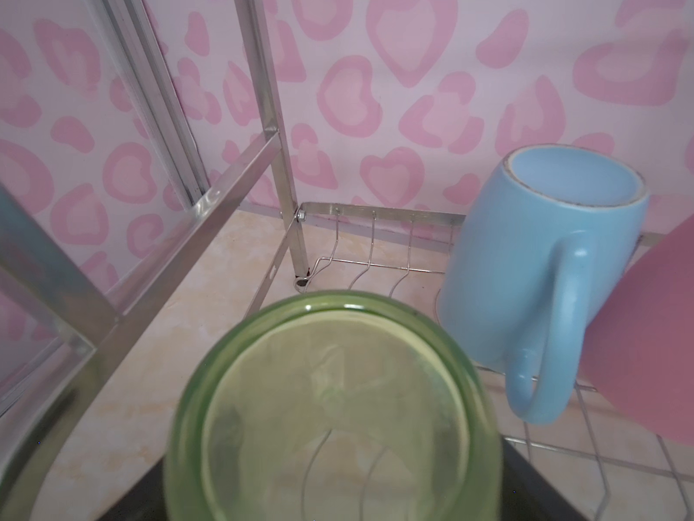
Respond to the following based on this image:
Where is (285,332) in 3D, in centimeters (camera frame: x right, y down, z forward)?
(-1.7, 1.8, 8.0)

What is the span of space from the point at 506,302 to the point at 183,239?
6.17 inches

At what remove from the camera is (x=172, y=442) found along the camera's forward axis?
62 mm

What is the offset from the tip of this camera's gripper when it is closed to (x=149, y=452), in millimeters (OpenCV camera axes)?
(-138, 77, 110)

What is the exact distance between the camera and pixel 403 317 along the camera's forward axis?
0.079m

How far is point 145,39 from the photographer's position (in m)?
0.311

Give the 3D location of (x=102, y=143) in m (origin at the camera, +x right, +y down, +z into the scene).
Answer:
(-0.278, -0.125, 0.322)

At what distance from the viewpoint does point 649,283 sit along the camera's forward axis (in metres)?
0.139

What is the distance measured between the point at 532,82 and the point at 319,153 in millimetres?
214

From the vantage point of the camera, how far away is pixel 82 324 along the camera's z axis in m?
0.088

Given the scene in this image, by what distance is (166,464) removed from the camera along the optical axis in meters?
0.062

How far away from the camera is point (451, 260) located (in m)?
0.181

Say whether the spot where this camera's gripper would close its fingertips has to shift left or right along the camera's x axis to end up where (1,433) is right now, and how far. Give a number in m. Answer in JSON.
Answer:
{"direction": "left", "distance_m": 0.087}

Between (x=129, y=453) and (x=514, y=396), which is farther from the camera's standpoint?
(x=129, y=453)

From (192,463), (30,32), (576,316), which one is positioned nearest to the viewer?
(192,463)

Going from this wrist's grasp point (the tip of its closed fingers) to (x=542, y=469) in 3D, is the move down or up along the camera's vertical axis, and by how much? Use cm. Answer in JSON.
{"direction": "down", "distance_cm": 7.8}

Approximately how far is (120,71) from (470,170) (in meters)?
0.400

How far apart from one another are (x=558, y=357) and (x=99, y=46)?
0.464 meters

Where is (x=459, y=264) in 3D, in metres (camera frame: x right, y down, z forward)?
(0.064, 0.002, 0.170)

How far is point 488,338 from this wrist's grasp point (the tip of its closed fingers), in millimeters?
108

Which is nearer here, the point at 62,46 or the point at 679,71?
the point at 679,71

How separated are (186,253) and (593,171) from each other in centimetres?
19.1

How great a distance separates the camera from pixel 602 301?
148 mm

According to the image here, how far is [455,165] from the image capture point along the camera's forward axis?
0.305 m

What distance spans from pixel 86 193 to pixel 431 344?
406mm

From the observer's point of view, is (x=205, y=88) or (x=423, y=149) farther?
(x=205, y=88)

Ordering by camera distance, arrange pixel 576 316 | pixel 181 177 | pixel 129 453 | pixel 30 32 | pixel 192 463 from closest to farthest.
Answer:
1. pixel 192 463
2. pixel 576 316
3. pixel 129 453
4. pixel 30 32
5. pixel 181 177
